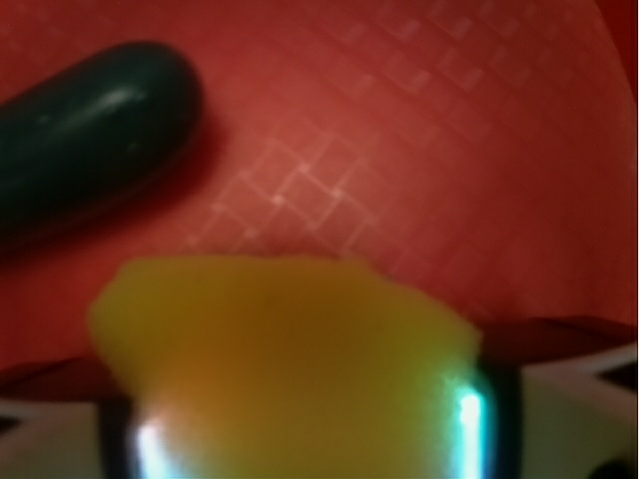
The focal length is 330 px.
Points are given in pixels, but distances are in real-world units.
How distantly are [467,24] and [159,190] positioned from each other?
0.074m

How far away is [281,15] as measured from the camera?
0.064m

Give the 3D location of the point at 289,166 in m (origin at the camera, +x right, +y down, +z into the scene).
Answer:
(-0.003, -0.015, 0.063)

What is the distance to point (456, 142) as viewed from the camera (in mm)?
67

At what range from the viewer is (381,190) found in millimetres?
65

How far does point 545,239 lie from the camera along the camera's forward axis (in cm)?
6.8

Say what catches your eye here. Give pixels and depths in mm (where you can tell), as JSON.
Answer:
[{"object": "green sponge", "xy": [290, 350]}, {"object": "dark green pickle-shaped toy", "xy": [84, 135], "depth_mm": 43}]

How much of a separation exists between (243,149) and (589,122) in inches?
3.11

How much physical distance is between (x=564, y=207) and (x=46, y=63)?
11.3 centimetres

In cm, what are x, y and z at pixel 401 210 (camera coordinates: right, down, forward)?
(2.0, -0.7, 6.5)

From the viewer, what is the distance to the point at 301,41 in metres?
0.064

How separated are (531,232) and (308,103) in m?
0.054

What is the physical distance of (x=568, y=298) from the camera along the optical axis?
0.068 meters

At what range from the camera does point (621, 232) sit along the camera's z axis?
0.070 metres

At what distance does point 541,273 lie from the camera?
0.222ft
